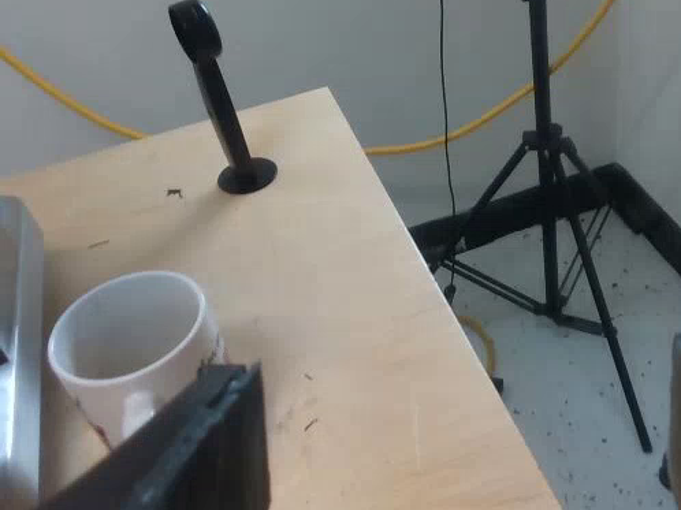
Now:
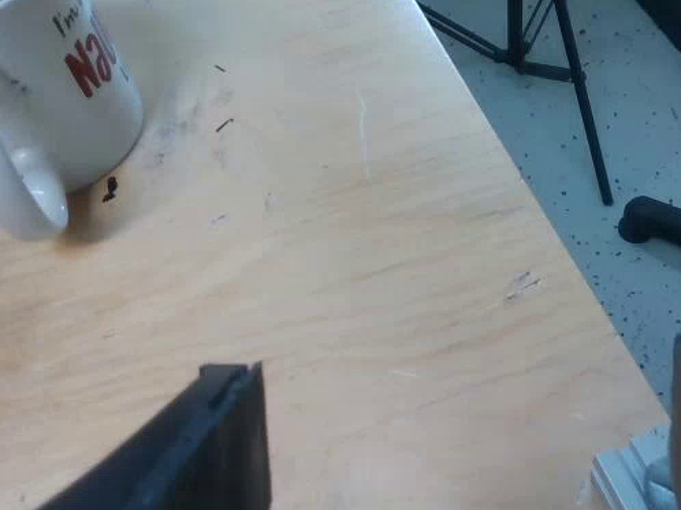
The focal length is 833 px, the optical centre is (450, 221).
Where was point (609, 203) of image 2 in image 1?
[648, 450]
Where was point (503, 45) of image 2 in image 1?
[542, 299]
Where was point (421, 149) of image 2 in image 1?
[461, 445]
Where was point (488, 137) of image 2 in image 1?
[513, 434]
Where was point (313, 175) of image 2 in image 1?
[378, 467]
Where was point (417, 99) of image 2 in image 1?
[458, 402]
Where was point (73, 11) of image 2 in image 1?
[213, 353]
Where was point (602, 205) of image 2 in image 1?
[642, 453]
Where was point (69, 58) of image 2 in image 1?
hidden
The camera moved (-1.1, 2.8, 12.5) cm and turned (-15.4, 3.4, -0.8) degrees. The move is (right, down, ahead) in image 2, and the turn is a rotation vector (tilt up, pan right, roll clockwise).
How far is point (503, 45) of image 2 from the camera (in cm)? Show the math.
In image 1: (542, 299)
Lens distortion: small
With the camera's turn undone = (542, 299) rotated by (15.4, -3.4, 0.8) degrees = (493, 74)
Disparity in y = 74 - 45 = 29 px
Pixels from centre = 74 - 221 = -147 px
Depth = (focal length * move down - pixels from centre * move ahead) / disparity = (833 * 2.8 - (-147) * 12.5) / 29 = (2332.4 - (-1837.5)) / 29 = 4169.9 / 29 = 143.8 cm
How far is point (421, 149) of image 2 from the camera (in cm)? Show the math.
In image 1: (461, 445)
Lens distortion: small
With the camera's turn undone = (461, 445) rotated by (15.4, -3.4, 0.8) degrees = (410, 216)
Disparity in y = 216 - 149 = 67 px
Pixels from centre = 216 - 221 = -5 px
Depth = (focal length * move down - pixels from centre * move ahead) / disparity = (833 * 2.8 - (-5) * 12.5) / 67 = (2332.4 - (-62.5)) / 67 = 2394.9 / 67 = 35.7 cm
